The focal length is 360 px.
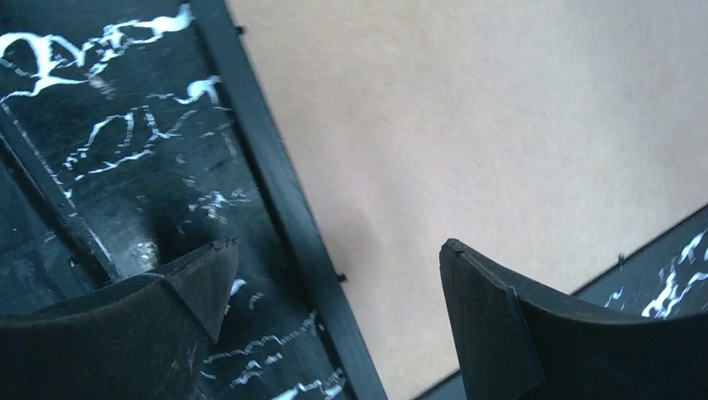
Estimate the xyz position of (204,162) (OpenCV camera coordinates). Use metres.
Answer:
(-0.074, -0.020, 0.178)

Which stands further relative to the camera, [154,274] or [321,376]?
[321,376]

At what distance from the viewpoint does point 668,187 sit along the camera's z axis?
0.288m

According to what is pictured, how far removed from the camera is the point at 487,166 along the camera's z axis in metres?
0.223

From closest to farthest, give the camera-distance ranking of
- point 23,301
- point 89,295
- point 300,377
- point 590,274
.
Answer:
point 89,295 → point 23,301 → point 300,377 → point 590,274

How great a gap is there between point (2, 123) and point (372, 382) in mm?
216

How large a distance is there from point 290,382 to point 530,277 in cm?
16.5

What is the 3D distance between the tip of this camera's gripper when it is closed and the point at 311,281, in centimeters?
5.2

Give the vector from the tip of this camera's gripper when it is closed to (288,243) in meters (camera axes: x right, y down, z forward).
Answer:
(-0.027, 0.003, 0.041)

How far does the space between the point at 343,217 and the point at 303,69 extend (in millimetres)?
80

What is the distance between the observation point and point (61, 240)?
16.0cm

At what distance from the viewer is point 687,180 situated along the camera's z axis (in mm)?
297

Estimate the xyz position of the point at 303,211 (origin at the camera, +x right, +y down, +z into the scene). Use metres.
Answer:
(-0.027, 0.004, 0.191)

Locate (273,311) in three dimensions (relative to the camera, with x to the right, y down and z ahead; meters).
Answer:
(-0.042, 0.056, 0.188)

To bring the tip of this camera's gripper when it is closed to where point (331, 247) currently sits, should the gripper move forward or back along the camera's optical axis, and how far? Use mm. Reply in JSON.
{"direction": "forward", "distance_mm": 46}

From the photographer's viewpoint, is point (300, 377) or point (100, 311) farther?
point (300, 377)

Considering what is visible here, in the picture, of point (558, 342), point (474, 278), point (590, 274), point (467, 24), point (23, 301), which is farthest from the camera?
point (590, 274)

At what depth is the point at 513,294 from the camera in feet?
0.280

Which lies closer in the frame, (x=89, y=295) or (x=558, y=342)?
(x=558, y=342)

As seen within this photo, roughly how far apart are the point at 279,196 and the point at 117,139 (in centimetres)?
7.9

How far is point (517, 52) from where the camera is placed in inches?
9.19

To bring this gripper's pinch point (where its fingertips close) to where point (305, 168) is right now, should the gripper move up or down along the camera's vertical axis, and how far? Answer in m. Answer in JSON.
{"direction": "up", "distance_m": 0.036}

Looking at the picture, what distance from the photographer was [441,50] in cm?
21.5

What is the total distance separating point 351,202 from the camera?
19.7 cm

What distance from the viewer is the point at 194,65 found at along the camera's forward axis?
0.177 m

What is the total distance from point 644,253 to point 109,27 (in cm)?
37.9

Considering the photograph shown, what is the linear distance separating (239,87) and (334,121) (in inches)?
2.00
